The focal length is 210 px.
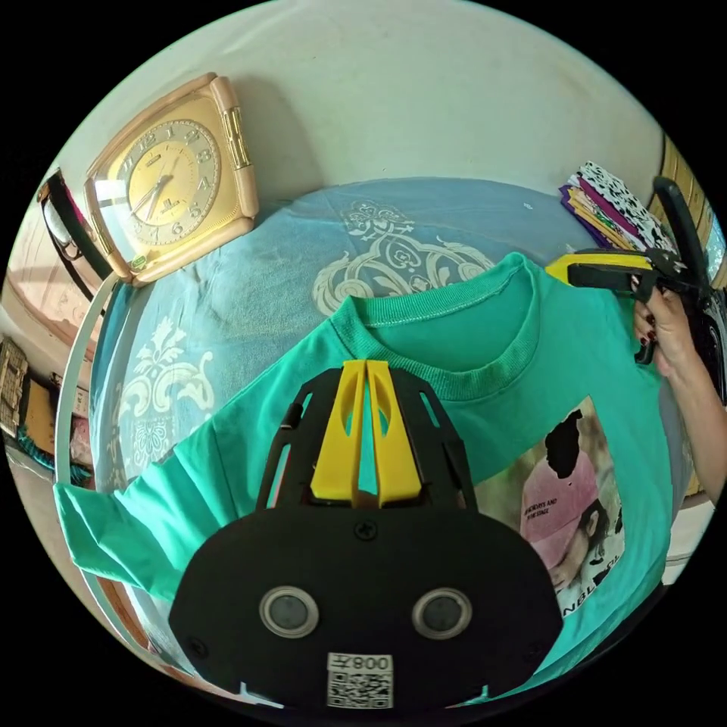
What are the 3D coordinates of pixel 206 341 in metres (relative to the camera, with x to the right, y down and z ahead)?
(-0.202, -0.033, 0.218)

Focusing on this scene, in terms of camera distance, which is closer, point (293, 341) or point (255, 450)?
point (255, 450)

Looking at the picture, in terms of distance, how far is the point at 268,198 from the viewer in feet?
1.069

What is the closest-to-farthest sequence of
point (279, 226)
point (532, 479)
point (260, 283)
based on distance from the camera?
point (532, 479)
point (260, 283)
point (279, 226)

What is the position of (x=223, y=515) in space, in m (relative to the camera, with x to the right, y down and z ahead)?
(-0.122, 0.123, 0.127)

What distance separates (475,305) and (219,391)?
0.963 ft

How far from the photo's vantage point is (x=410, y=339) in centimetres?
20.1

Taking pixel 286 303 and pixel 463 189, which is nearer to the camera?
pixel 286 303

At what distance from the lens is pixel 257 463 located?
156 millimetres

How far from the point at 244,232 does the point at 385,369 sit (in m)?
0.384

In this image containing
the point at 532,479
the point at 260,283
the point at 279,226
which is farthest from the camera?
the point at 279,226

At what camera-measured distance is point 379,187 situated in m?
0.338

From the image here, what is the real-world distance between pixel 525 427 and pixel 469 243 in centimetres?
25.5

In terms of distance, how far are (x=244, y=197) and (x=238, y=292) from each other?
18.9 cm

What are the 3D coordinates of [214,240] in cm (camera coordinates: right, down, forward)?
(-28.4, -23.5, 28.7)

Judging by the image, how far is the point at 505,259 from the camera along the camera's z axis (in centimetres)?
21.8

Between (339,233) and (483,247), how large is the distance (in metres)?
0.213

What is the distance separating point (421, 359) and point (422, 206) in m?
0.297

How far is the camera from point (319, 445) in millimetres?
74

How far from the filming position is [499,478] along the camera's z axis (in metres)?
0.144

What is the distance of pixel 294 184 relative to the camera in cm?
32.8

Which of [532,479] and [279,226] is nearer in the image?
[532,479]

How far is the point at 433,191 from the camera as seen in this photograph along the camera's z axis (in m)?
0.325
